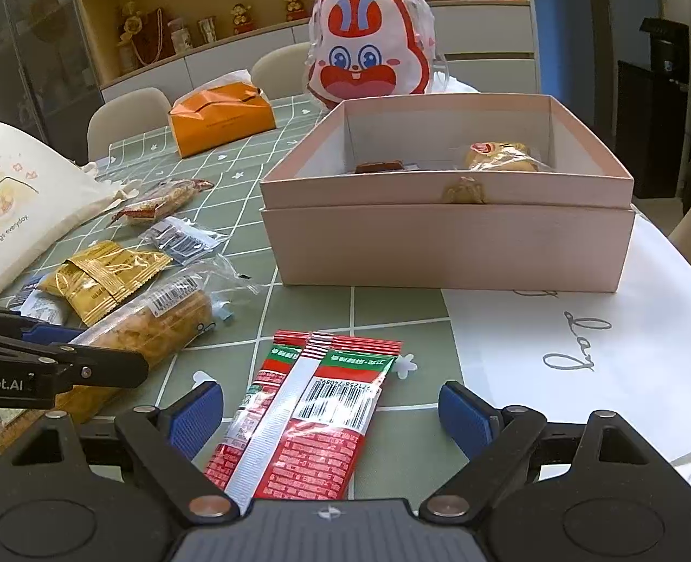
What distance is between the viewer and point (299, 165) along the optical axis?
25.9cm

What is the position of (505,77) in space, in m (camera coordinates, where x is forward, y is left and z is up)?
(1.235, -0.576, 0.726)

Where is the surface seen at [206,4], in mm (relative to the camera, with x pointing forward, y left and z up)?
(1337, 566, 1167)

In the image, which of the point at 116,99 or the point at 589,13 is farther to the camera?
the point at 589,13

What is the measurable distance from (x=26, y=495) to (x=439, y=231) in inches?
7.69

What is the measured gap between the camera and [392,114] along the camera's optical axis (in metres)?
0.350

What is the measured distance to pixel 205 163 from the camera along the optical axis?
0.512 meters

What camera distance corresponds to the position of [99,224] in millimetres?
407

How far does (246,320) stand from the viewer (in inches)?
8.85

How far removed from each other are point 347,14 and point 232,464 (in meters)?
0.578

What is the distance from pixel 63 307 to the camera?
257 millimetres

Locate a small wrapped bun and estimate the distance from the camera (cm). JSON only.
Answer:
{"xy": [504, 156], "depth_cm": 27.3}

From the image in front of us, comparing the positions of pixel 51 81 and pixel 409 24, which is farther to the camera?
pixel 51 81

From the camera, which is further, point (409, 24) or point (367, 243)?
point (409, 24)

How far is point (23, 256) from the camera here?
34.4cm

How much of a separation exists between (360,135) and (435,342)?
24.4cm

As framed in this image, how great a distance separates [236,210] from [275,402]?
9.36 inches

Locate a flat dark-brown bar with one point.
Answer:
(379, 167)

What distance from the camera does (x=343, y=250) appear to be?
22.1 centimetres
